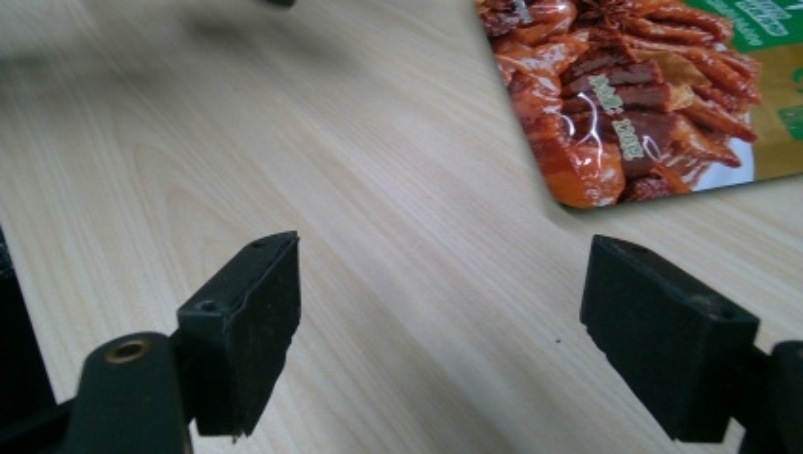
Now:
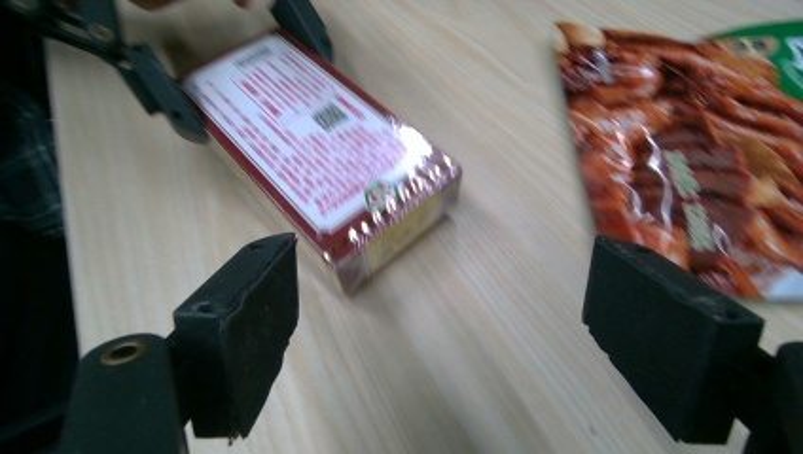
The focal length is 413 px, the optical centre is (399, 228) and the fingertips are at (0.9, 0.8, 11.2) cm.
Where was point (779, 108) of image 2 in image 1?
[685, 20]
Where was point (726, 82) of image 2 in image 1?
[636, 4]
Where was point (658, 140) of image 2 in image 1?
[580, 68]
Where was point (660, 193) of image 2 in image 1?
[589, 116]
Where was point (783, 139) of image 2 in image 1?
[692, 46]
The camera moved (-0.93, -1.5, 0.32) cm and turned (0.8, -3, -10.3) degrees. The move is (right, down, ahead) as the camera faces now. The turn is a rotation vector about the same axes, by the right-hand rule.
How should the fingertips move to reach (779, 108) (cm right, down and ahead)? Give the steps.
Same point in image 1: (685, 20)
Lens distortion: small
Corrected for the turn = (685, 20) rotated by (-0.8, 3, 10.3) degrees = (750, 77)
Parallax in y = 77 - 108 = -31 px
Pixels from centre = 77 - 228 = -151 px
Depth = (focal length * move down - pixels from centre * move ahead) / parallax = (413 * (-1.5) - (-151) * 0.32) / (-31) = (-619.5 - (-48.32)) / (-31) = -571.18 / (-31) = 18.4 cm
Right of the camera: about 17.1 cm
Down from the camera: about -5.4 cm
Offset = (right, down, depth) - fingertips = (17.1, -5.4, 18.4) - (0.9, 0.8, 11.2) = (16.2, -6.2, 7.2) cm
If I closed now, would that point be between the fingertips? no
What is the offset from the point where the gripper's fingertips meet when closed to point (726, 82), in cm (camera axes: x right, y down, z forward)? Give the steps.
Same point in image 1: (636, 4)
Lens distortion: small
Corrected for the turn = (636, 4) rotated by (-0.8, 3, 10.3) degrees = (701, 53)
Parallax in y = 53 - 82 = -29 px
Pixels from centre = 53 - 228 = -175 px
Depth = (focal length * move down - pixels from centre * move ahead) / parallax = (413 * (-1.5) - (-175) * 0.32) / (-29) = (-619.5 - (-56)) / (-29) = -563.5 / (-29) = 19.4 cm
Right of the camera: about 15.5 cm
Down from the camera: about -7.0 cm
Offset = (right, down, depth) - fingertips = (15.5, -7.0, 19.4) - (0.9, 0.8, 11.2) = (14.6, -7.8, 8.2) cm
If I closed now, would that point be between the fingertips? no
